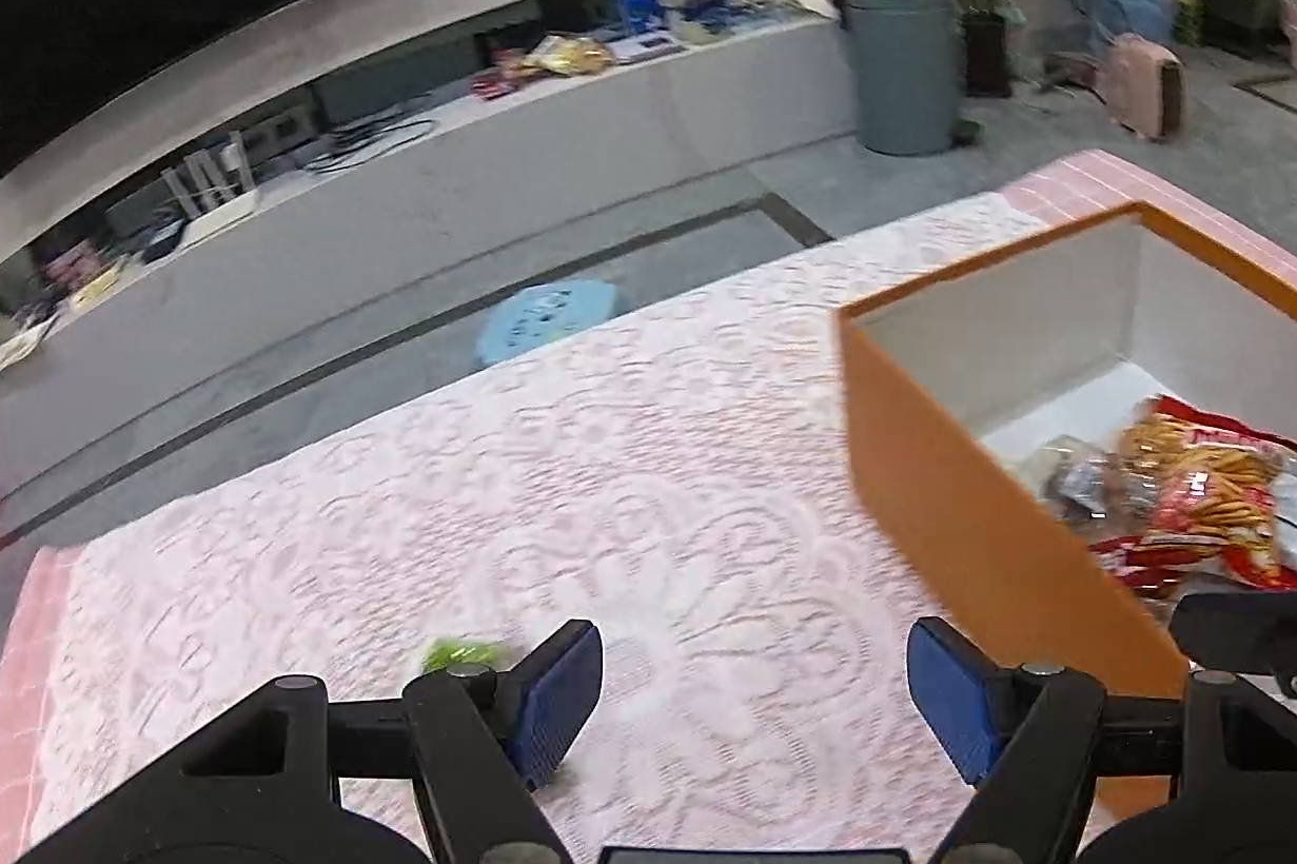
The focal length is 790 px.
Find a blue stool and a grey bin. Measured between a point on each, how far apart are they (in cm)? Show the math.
Blue stool: pixel (536, 316), depth ~ 112.9 cm
Grey bin: pixel (899, 22), depth ~ 148.6 cm
Difference in the image plane ~ 95.0 cm
Depth difference = 148.6 - 112.9 = 35.7 cm
Total distance = sqrt(difference in the image plane**2 + depth difference**2) = sqrt(95.0**2 + 35.7**2) = 101.5 cm
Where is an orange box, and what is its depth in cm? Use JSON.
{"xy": [1034, 340], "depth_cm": 42.0}
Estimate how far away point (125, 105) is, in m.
1.263
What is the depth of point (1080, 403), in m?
0.443
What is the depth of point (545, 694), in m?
0.107
